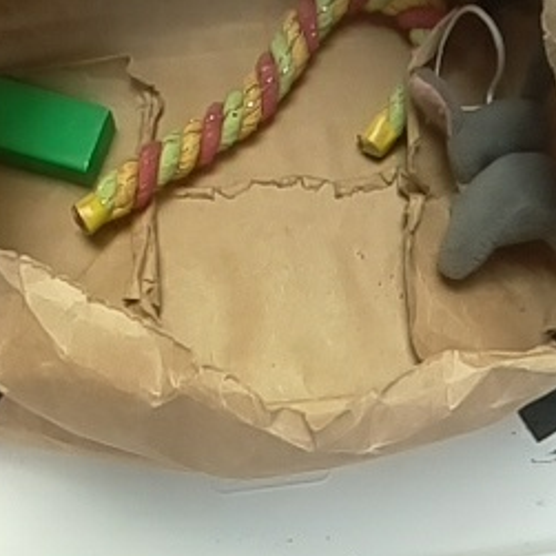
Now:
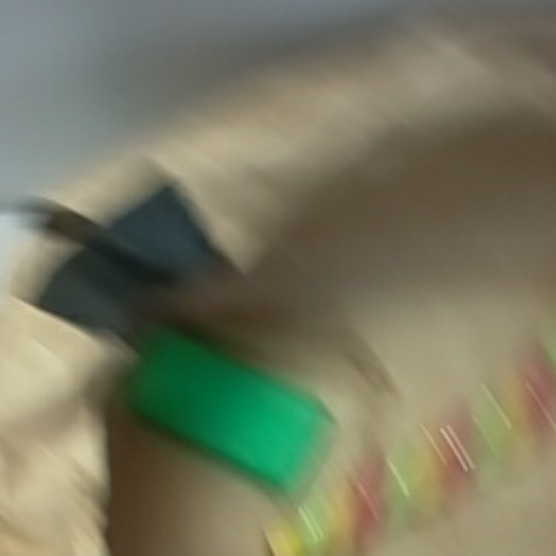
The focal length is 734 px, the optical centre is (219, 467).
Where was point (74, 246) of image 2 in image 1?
out of view
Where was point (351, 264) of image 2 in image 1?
[115, 11]
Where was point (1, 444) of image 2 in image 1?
out of view
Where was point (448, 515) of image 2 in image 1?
[217, 186]
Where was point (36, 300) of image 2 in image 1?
out of view
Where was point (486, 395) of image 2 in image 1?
[232, 94]
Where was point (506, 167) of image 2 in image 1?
out of view
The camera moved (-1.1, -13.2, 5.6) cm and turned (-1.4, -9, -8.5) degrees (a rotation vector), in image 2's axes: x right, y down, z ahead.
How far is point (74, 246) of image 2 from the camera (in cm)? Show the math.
Same point in image 1: out of view, so can't triangulate
Depth by eye ≈ 14.1 cm
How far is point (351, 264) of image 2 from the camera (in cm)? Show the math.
Same point in image 1: (115, 11)
Lens distortion: too large to triangulate
Depth by eye ≈ 23.6 cm
